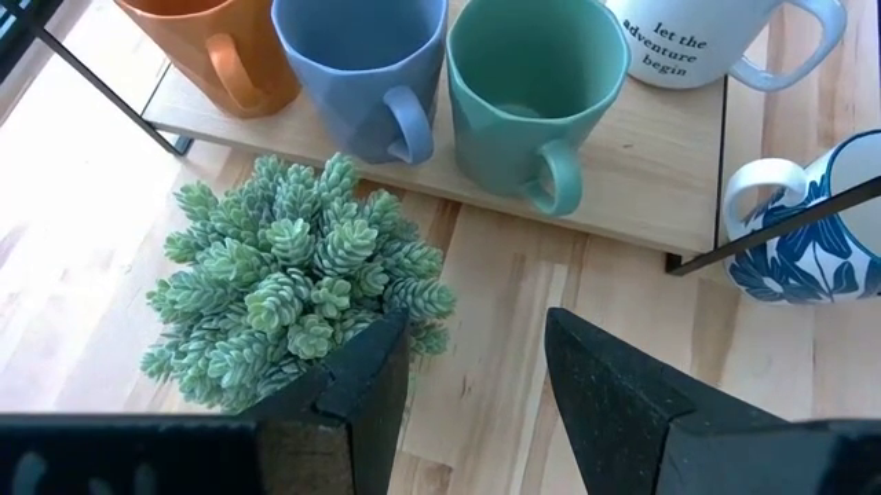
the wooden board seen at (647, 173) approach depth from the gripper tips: 20.5 centimetres.
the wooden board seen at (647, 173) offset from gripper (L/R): 12.7 centimetres to the right.
